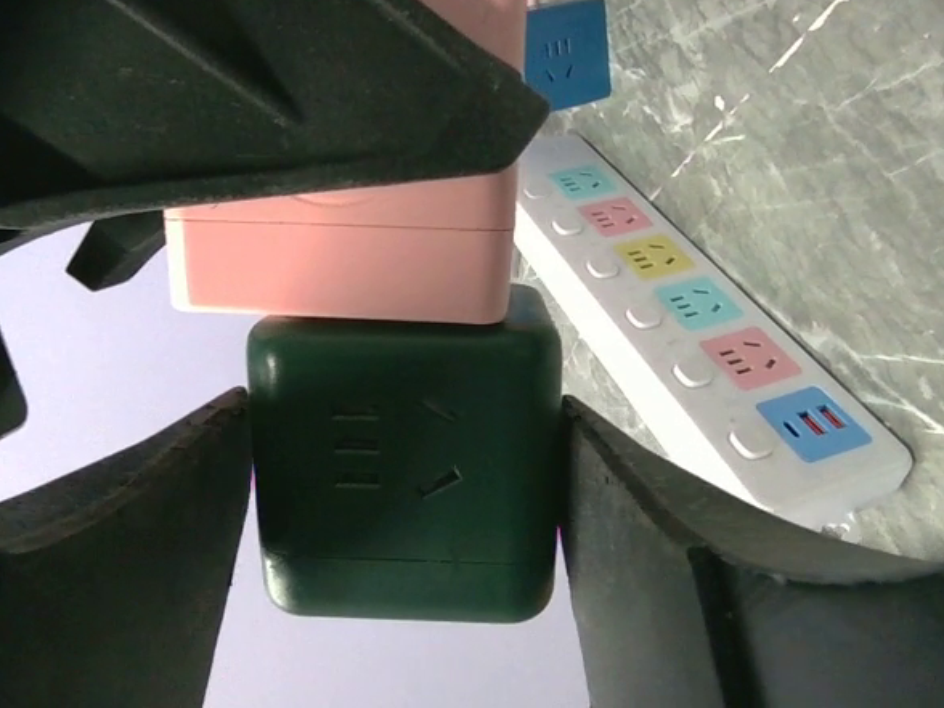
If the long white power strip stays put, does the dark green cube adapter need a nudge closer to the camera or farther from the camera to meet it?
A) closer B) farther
B
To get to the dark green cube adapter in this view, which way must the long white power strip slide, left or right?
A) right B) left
B
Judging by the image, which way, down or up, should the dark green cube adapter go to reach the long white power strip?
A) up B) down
A
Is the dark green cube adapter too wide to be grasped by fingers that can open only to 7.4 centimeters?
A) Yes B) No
B
